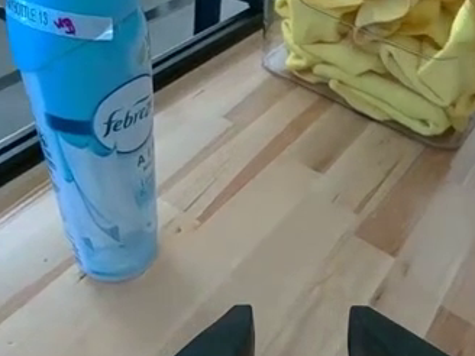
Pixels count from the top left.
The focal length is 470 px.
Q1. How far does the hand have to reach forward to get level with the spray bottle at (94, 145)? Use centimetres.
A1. 13.1 centimetres

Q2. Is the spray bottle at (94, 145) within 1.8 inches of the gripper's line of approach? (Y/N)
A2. N

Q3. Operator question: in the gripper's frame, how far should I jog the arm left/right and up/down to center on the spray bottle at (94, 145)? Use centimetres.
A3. left by 9.2 centimetres and up by 2.5 centimetres

